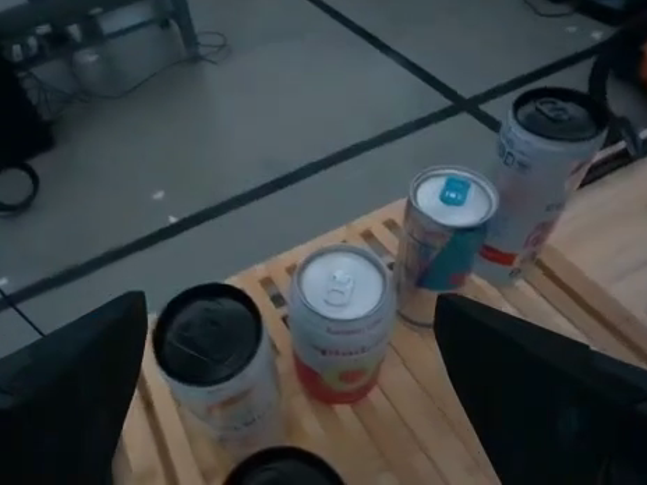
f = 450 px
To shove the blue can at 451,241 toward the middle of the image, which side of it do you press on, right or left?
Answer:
right
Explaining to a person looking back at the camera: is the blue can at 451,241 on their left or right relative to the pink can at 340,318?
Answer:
left
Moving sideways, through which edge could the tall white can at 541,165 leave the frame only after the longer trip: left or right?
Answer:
left
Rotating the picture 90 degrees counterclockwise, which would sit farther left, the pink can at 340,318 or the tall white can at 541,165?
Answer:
the tall white can
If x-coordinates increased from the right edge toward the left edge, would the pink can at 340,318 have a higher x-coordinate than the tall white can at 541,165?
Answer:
yes
